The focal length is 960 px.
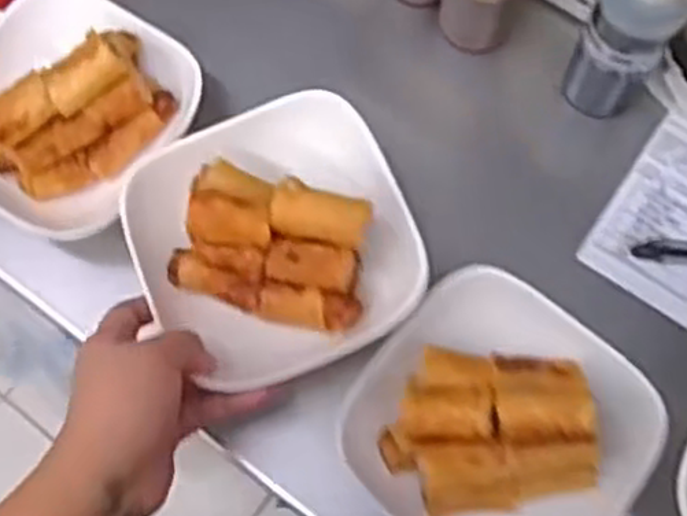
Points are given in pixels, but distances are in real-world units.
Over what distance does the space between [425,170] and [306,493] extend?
1.304ft

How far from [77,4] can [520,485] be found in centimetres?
40.6

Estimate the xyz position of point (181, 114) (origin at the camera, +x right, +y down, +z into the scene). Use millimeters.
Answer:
(-102, -91, 599)

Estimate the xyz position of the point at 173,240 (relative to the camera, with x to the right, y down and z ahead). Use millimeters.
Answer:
(-98, -11, 549)

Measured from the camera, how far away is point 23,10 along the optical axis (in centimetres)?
61.4

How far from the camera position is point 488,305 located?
0.561 metres

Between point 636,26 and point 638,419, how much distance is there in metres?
0.214

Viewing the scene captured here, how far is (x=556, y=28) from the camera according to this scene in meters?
0.645

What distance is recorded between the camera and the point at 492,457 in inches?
20.41

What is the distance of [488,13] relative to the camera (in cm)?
61.5

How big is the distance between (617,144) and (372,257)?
247mm

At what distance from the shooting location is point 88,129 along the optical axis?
0.582 meters

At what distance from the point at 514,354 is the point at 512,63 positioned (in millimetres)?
220

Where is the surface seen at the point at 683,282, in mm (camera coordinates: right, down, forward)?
(207, 13, 594)

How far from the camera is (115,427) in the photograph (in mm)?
440

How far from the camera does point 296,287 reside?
0.530 meters

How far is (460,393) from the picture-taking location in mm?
533
